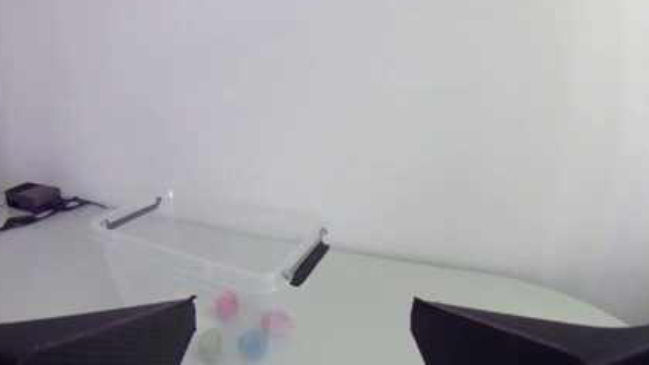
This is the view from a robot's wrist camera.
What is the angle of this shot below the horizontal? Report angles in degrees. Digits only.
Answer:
15
